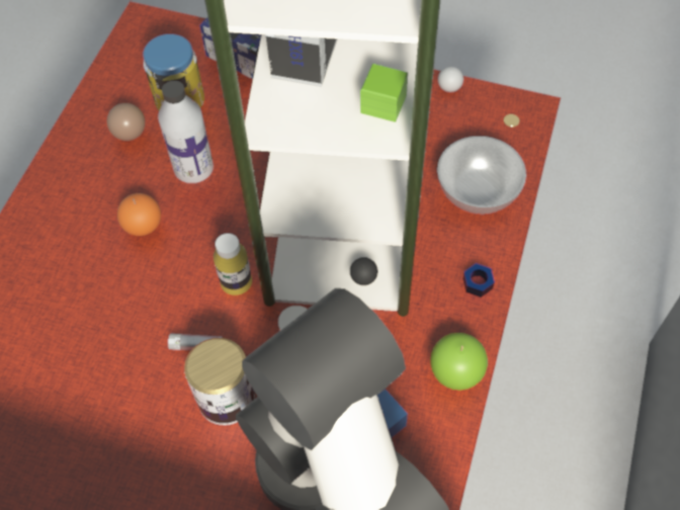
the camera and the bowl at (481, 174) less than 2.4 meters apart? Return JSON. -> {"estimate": true}
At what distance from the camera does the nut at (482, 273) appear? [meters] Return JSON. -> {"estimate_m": 1.24}
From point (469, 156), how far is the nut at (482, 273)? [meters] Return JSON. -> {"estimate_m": 0.20}
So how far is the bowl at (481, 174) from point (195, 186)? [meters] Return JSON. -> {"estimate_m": 0.43}
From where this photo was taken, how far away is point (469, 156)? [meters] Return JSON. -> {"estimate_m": 1.33}
